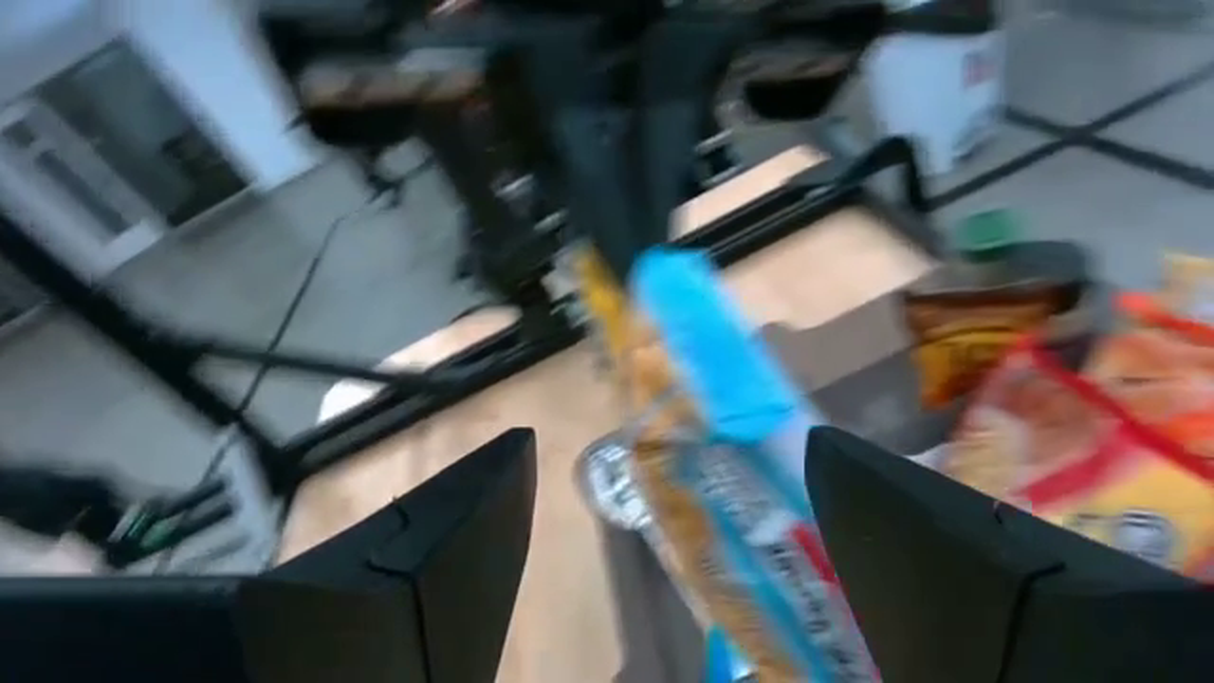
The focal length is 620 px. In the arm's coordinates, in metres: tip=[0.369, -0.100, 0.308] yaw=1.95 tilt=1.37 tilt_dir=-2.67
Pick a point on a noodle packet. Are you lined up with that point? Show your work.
Noodle packet: pixel (731, 482)
Where the gripper would land if lowered vertically: (738, 580)
Gap right in the image ≈ 0.006 m
Gap up in the image ≈ 0.009 m
Image right, in the arm's axes = (cos(yaw), sin(yaw)) = (cos(1.95), sin(1.95)) = (-0.370, 0.929)
Image up, in the arm's axes = (-sin(yaw), cos(yaw)) = (-0.929, -0.370)
Move = gap right × image right + gap up × image up = 0.006 × (-0.370, 0.929) + 0.009 × (-0.929, -0.370) = (-0.011, 0.002) m
New position = tip + move = (0.369, -0.100) + (-0.011, 0.002) = (0.358, -0.098) m
Distance to move = √((-0.011)² + 0.002²) = 0.011 m
Lined up (within 0.02 m)? 0.011 < 0.02, so yes
